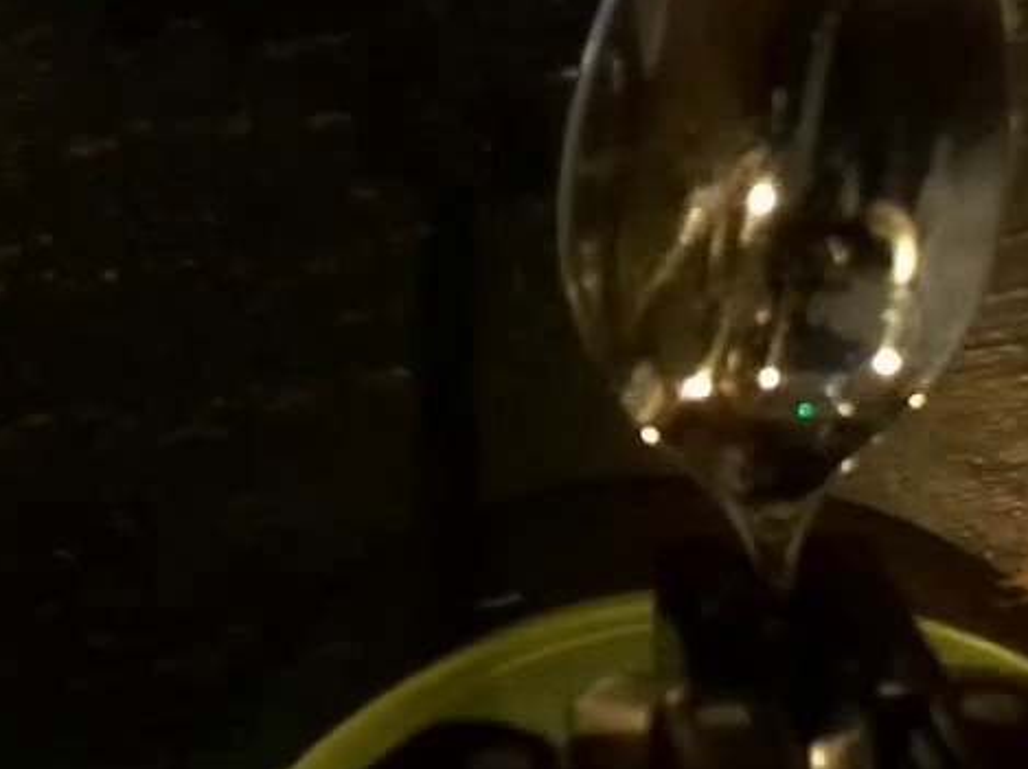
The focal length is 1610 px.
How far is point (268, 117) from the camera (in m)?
0.235
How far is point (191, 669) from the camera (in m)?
0.270
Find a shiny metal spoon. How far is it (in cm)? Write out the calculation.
Pixel: (790, 145)
Edges: (571, 115), (999, 210)
Apparent size = √((999 - 571)² + (210 - 115)²) = 438 px
Actual size ≈ 4.2 cm
Depth = focal length × actual size / apparent size = 1610 × 4.2 / 438 = 15.4 cm
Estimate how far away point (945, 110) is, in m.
0.149
